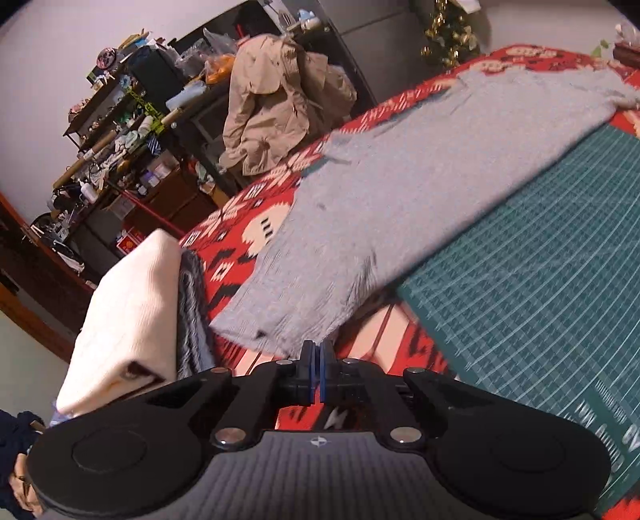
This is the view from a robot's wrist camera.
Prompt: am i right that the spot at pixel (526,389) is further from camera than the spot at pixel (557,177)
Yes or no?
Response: No

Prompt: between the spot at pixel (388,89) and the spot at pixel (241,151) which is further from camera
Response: The spot at pixel (388,89)

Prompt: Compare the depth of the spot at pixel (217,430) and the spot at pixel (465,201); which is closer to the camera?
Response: The spot at pixel (217,430)

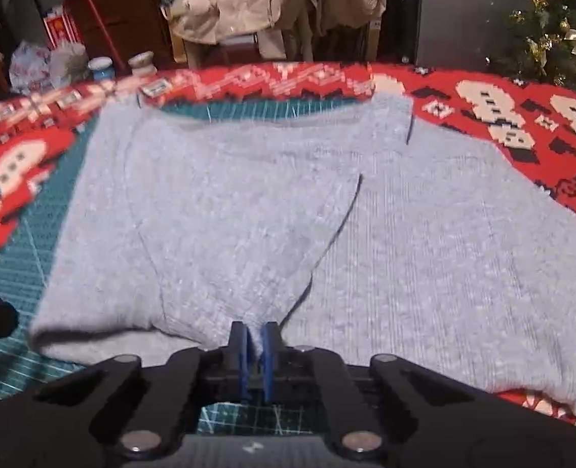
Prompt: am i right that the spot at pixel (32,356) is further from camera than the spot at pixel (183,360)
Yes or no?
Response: Yes

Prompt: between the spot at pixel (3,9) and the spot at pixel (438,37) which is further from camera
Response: The spot at pixel (3,9)

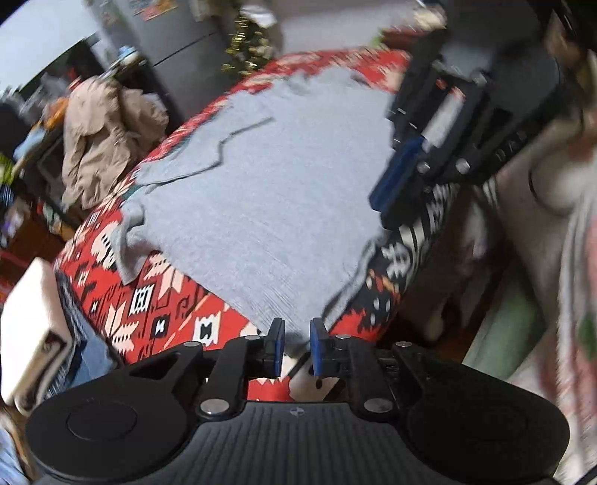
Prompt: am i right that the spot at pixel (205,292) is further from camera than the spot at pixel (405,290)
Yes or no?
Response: Yes

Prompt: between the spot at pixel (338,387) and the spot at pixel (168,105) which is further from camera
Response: The spot at pixel (168,105)

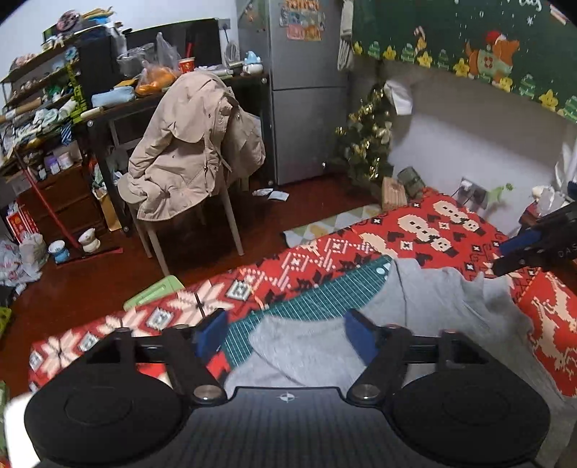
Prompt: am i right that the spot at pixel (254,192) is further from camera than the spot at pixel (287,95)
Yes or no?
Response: Yes

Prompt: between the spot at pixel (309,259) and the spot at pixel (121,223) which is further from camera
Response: The spot at pixel (121,223)

